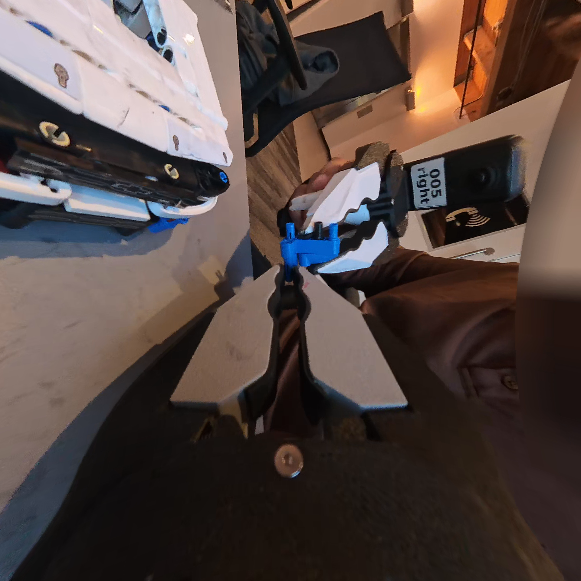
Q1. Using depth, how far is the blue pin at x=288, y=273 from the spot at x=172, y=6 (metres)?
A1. 0.118m.

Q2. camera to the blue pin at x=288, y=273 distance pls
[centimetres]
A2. 12.5cm.

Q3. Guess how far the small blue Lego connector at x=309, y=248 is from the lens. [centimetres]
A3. 13.8cm.

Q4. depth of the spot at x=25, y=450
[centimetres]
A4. 6.5cm.

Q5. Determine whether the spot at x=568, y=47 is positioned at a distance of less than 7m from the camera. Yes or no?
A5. Yes.

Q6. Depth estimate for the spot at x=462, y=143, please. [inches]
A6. 95.5in.

